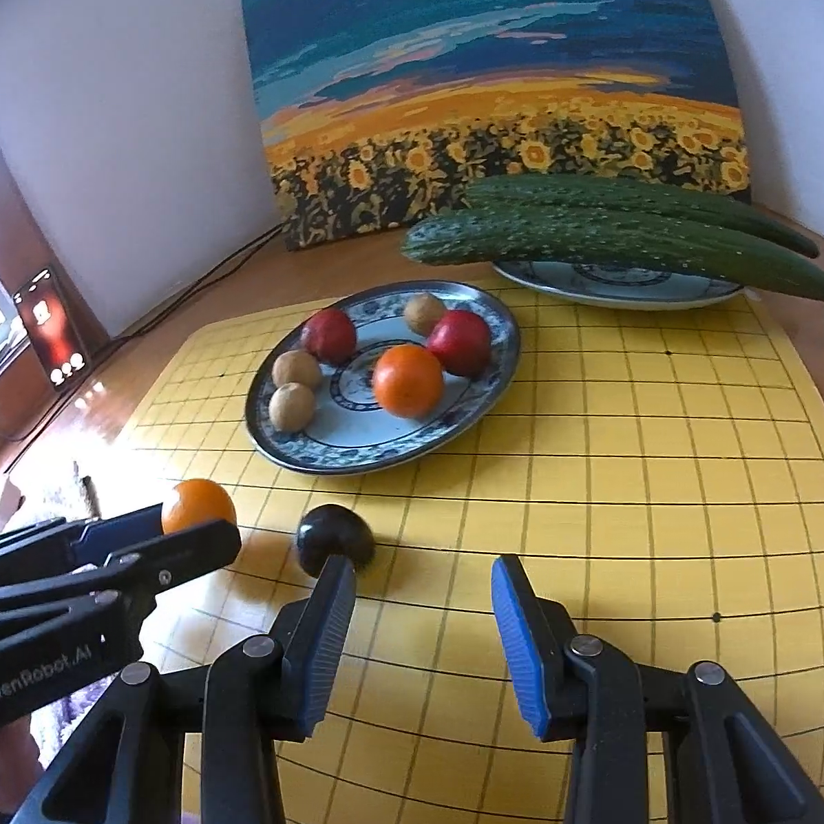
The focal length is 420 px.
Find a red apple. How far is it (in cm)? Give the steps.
Position in the image: (457, 341)
Edge pixels: (438, 321), (487, 365)
Size in pixels = sqrt((487 - 438)^2 + (365 - 321)^2) = 66 px
True size: about 3.0 cm
Depth = focal length * true size / size in pixels = 420 * 3.0 / 66 = 19.1 cm
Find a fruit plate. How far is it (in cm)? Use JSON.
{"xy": [350, 437], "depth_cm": 19.5}
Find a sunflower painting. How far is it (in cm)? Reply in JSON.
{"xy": [388, 101], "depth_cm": 29.9}
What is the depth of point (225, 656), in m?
0.069
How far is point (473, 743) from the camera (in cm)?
10.8
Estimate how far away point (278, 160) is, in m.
0.353
